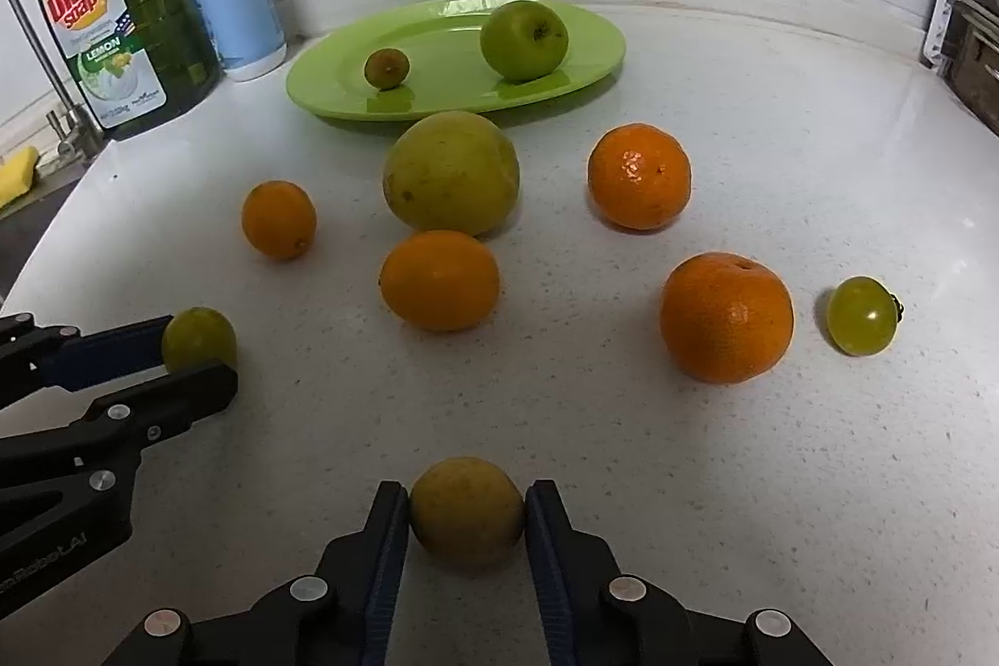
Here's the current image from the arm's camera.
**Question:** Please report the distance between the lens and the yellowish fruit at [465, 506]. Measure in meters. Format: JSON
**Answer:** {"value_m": 0.112}

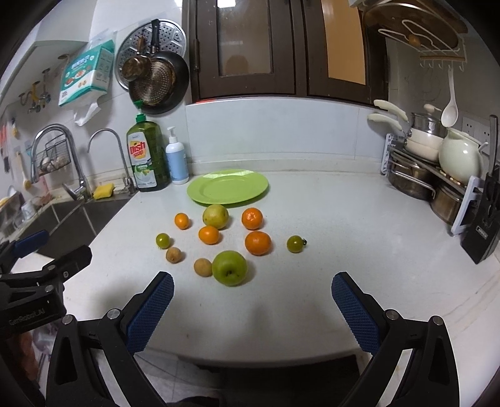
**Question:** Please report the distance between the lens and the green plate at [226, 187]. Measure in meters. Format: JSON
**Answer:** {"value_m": 0.542}

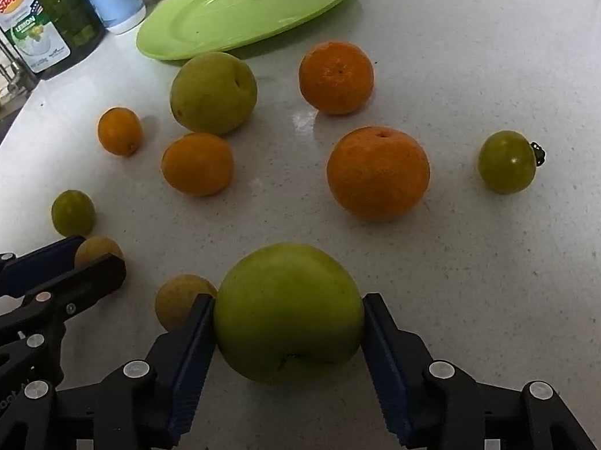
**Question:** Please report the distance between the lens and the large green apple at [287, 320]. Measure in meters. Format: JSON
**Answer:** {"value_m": 0.096}

